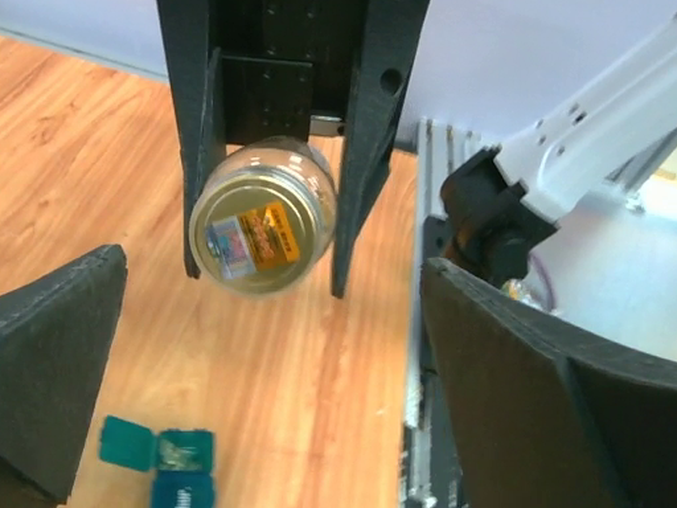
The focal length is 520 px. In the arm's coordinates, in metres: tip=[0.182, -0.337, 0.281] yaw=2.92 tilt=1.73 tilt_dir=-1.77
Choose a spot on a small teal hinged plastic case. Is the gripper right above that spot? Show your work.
Small teal hinged plastic case: at (179, 455)
Where the gripper would land: (269, 273)
Error right in the image ≈ -0.025 m
Error up in the image ≈ 0.047 m (measured in the arm's xy plane; from this camera angle, the point appears below the landing spot)
Image right, in the arm's axes = (cos(yaw), sin(yaw)) = (cos(2.92), sin(2.92)) = (-0.976, 0.220)
Image up, in the arm's axes = (-sin(yaw), cos(yaw)) = (-0.220, -0.976)
Move = error right · image right + error up · image up = -0.025 · (-0.976, 0.220) + 0.047 · (-0.220, -0.976) = (0.014, -0.051) m
Target = tip + move = (0.182, -0.337) + (0.014, -0.051) = (0.196, -0.388) m
Length of the move = √(0.014² + (-0.051)²) = 0.053 m
Lined up (within 0.02 m)? 0.053 ≥ 0.02, so no
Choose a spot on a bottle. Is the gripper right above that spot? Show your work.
Bottle: at (263, 213)
Where the gripper would land: (269, 273)
Error right in the image ≈ -0.003 m
Error up in the image ≈ 0.011 m
Image right, in the arm's axes = (cos(yaw), sin(yaw)) = (cos(2.92), sin(2.92)) = (-0.976, 0.220)
Image up, in the arm's axes = (-sin(yaw), cos(yaw)) = (-0.220, -0.976)
Move = error right · image right + error up · image up = -0.003 · (-0.976, 0.220) + 0.011 · (-0.220, -0.976) = (0.001, -0.011) m
Target = tip + move = (0.182, -0.337) + (0.001, -0.011) = (0.183, -0.348) m
Length of the move = √(0.001² + (-0.011)²) = 0.011 m
Lined up (within 0.02 m)? 0.011 < 0.02, so yes
